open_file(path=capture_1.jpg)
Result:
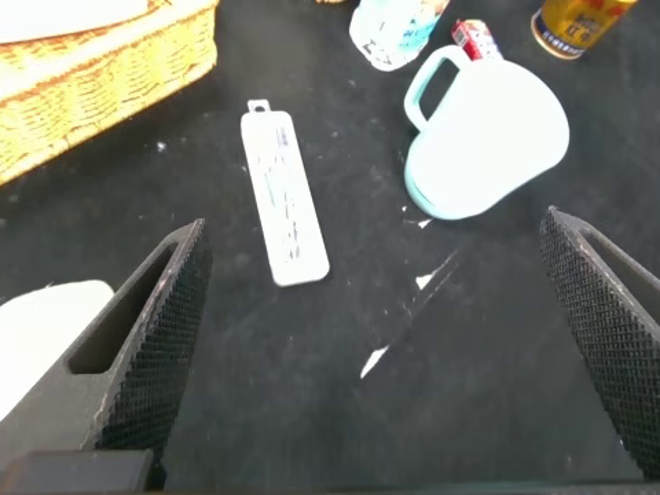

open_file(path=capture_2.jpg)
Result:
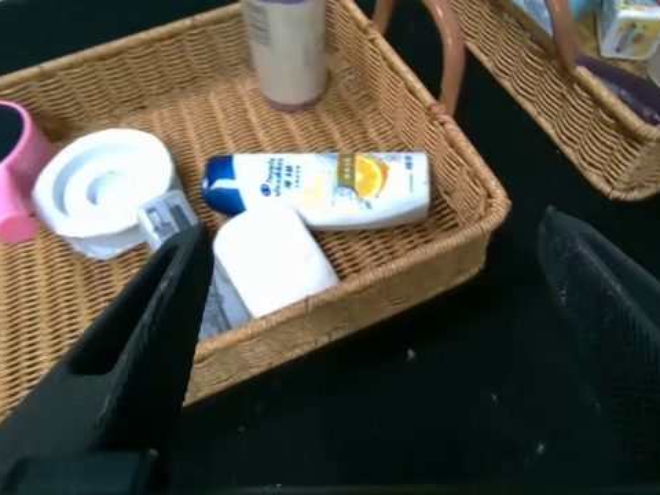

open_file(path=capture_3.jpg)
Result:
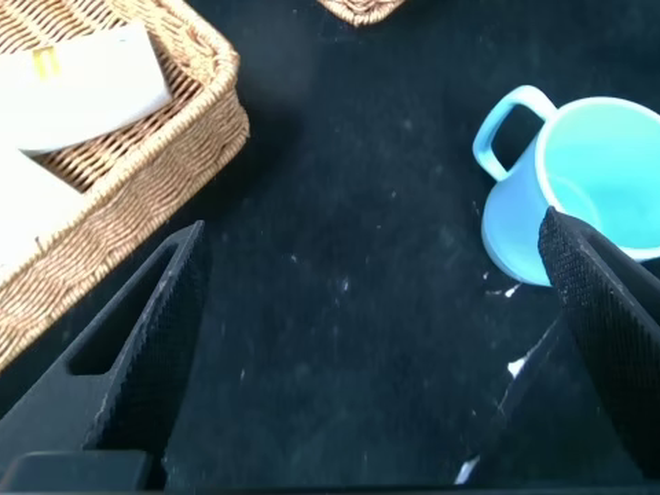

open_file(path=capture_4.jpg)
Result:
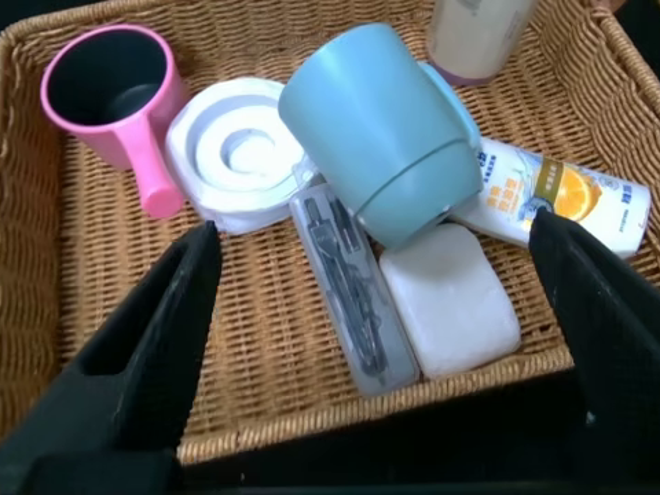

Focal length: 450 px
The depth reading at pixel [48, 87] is 11.4 inches.
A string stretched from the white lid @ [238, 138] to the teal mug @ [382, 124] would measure 5.3 inches.
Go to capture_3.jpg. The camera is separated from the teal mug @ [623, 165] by 8.9 inches.
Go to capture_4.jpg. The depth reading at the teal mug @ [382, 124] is 7.8 inches.
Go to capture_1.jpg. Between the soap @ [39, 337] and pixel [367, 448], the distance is 7.4 inches.
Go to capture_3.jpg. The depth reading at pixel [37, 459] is 2.4 inches.
